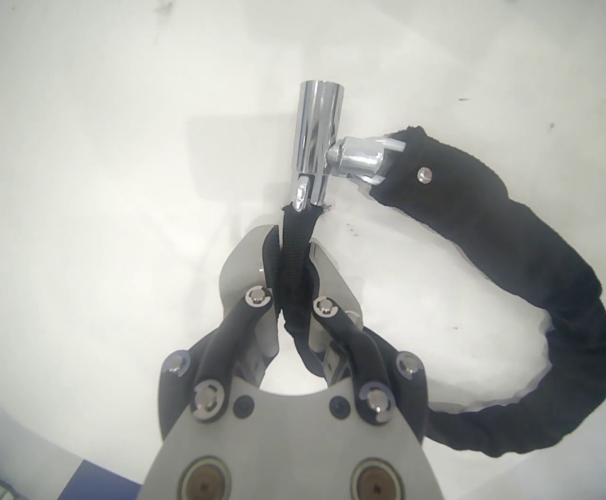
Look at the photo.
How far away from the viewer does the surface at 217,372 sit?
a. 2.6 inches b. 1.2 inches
a.
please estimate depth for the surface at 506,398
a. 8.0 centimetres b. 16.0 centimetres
b.
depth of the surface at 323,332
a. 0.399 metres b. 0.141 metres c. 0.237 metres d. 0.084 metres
d.
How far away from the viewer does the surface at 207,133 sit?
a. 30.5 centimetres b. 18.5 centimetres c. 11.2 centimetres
c.
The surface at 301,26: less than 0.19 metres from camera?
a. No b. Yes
b.
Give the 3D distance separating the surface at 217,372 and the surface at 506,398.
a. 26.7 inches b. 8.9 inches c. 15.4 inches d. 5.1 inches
b.
